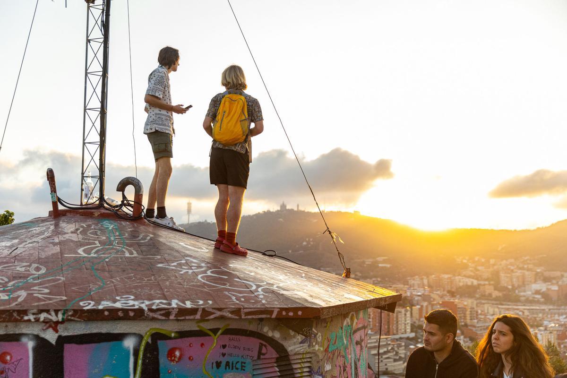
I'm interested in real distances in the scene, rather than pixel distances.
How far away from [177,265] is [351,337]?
1999 mm

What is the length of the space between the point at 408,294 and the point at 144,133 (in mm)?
60622

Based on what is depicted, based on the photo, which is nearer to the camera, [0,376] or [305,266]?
[0,376]

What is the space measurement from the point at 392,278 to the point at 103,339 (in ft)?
226

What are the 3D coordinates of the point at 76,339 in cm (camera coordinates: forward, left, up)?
(368, 149, -108)

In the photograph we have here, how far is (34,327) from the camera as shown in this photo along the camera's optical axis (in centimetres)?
360

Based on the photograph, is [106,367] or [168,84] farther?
[168,84]

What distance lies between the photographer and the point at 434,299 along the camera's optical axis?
6475cm

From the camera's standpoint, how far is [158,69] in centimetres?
677

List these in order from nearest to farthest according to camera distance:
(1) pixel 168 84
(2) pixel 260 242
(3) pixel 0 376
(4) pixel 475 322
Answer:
1. (3) pixel 0 376
2. (1) pixel 168 84
3. (4) pixel 475 322
4. (2) pixel 260 242

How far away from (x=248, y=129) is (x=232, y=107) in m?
0.30

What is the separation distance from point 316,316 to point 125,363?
1.52 m

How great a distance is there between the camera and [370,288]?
6.57 m

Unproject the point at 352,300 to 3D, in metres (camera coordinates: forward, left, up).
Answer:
(5.02, -0.67, -1.09)

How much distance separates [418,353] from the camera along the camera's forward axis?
188 inches

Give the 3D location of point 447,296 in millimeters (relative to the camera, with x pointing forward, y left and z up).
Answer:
(71312, -22756, -14875)

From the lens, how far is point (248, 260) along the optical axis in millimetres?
5777

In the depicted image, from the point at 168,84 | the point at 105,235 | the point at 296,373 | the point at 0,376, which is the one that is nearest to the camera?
the point at 0,376

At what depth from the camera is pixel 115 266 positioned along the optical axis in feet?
14.8

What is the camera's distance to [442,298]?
68125mm

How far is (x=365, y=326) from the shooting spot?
604 cm

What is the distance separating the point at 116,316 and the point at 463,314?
60.5 metres

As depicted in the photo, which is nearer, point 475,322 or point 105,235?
point 105,235
